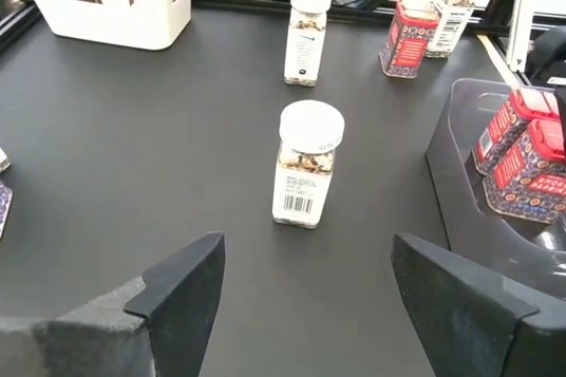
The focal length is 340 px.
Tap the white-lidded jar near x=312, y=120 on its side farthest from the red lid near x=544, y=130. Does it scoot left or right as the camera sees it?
right
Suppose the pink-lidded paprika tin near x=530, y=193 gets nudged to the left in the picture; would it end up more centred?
yes
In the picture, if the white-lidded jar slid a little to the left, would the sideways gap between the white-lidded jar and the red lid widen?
yes
